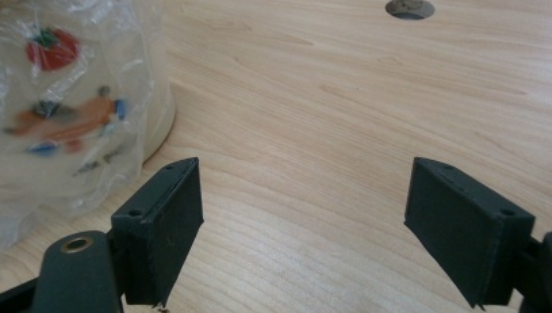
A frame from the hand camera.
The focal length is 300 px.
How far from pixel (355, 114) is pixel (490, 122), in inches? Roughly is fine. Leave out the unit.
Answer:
4
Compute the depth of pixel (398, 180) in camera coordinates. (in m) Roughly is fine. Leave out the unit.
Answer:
0.18
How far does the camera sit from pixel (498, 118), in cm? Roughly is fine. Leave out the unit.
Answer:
20
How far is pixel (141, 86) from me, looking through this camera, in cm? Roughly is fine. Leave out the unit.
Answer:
17
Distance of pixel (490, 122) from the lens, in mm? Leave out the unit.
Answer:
203
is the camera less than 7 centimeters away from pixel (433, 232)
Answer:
no
